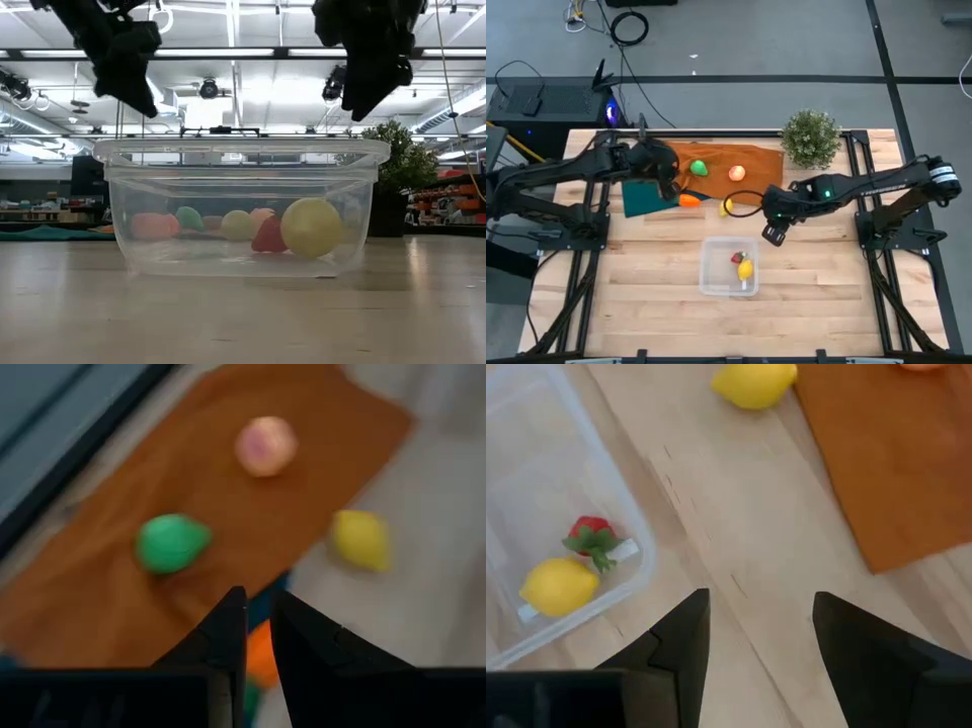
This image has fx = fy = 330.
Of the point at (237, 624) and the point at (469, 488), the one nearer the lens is the point at (237, 624).
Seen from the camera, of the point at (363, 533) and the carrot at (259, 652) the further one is the point at (363, 533).
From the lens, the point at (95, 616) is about twenty-eight centimetres away.
